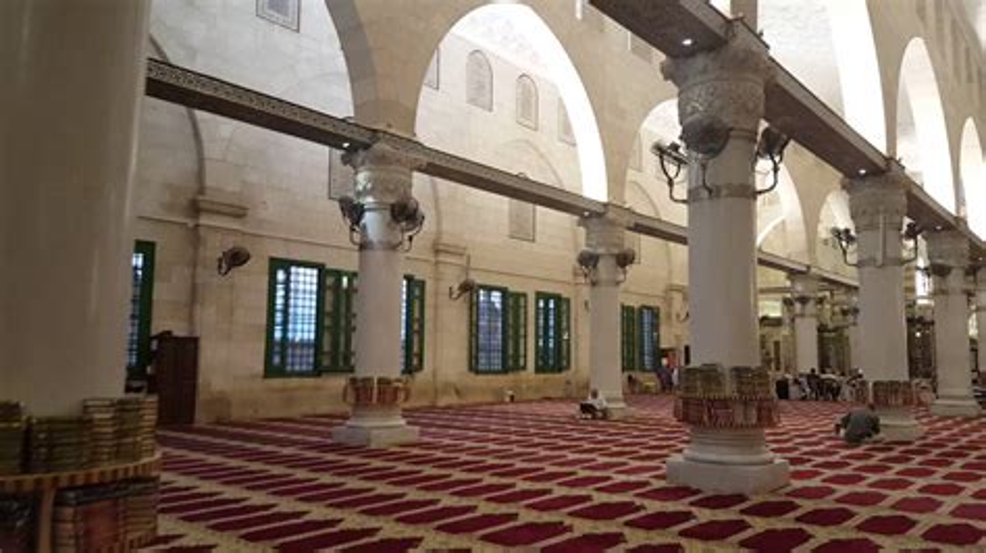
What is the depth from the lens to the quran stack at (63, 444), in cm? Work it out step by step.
Opposite edges: (27, 445), (91, 445)
True size across the view ≈ 18.0 cm
Size in the image = 91 - 27 = 64 px
Focal length ≈ 750 px
Distance from the camera = focal length * true size / size in the image = 750 * 18.0 / 64 = 210.9 cm
